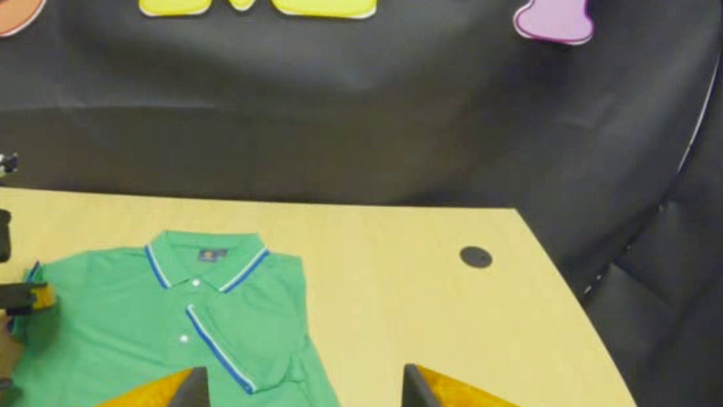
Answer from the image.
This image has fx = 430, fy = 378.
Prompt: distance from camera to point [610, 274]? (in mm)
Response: Somewhere near 949 millimeters.

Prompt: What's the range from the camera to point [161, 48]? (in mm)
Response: 546 millimeters from the camera.

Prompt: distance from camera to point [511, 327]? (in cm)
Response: 53.1 centimeters from the camera.

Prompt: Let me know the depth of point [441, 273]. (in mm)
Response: It's about 621 millimeters away.

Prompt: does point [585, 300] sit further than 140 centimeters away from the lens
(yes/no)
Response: No

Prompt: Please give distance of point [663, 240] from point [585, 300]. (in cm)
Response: Best guess: 31.3 centimeters.

